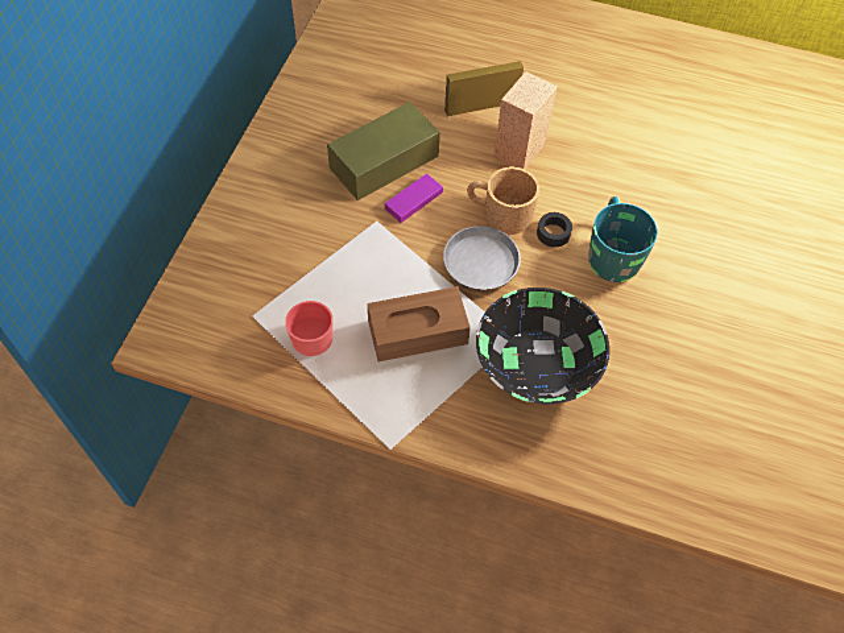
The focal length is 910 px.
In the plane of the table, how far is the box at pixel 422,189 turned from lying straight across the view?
43 deg
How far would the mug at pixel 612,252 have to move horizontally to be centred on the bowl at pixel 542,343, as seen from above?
21 cm
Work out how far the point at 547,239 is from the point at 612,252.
11 cm
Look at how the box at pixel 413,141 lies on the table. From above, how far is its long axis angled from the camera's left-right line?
36 deg
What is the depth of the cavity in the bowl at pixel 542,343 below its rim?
5 cm
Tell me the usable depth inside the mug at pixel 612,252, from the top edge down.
7 cm
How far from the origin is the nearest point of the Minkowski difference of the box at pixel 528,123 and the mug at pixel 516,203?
5 cm
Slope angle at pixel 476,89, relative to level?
90 deg
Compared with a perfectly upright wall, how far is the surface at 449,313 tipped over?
90 deg
